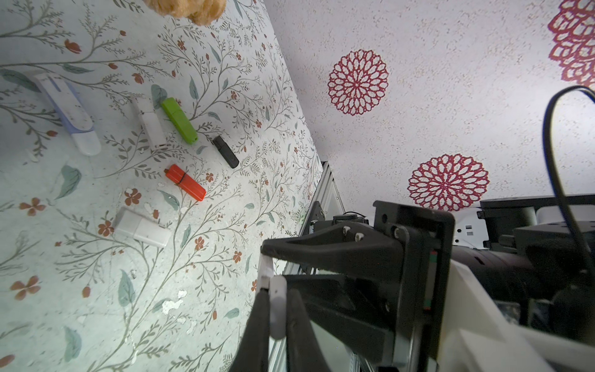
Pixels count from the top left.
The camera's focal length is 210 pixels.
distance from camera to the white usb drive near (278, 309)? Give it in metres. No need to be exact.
0.08 m
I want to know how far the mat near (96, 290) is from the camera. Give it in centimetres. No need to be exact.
19 cm
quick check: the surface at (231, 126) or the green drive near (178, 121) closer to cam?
the green drive near (178, 121)
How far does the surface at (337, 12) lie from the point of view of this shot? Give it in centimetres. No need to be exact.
58 cm
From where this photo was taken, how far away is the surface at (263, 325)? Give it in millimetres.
70 mm
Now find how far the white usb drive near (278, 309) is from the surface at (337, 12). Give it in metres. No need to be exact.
0.71 m
